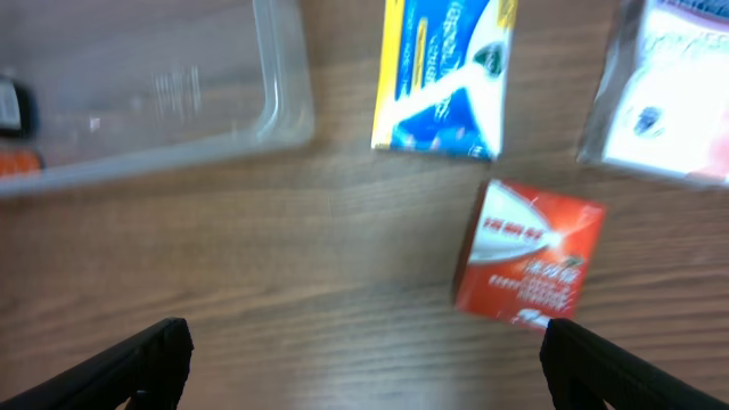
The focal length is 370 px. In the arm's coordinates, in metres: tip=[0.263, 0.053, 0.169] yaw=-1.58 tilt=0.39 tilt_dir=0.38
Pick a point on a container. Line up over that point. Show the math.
Container: pixel (165, 80)
Spot straight below the gripper: (400, 234)
Error right in the image ≈ -0.190 m
Error up in the image ≈ 0.119 m
Image right, in the arm's axes = (cos(yaw), sin(yaw)) = (cos(-1.58), sin(-1.58)) = (-0.009, -1.000)
Image up, in the arm's axes = (-sin(yaw), cos(yaw)) = (1.000, -0.009)
Move = error right · image right + error up · image up = -0.190 · (-0.009, -1.000) + 0.119 · (1.000, -0.009) = (0.121, 0.189) m
New position = tip + move = (0.263, 0.053) + (0.121, 0.189) = (0.384, 0.242) m
Distance to move = √(0.121² + 0.189²) = 0.224 m
Already lined up (within 0.02 m)? 0.224 ≥ 0.02, so no
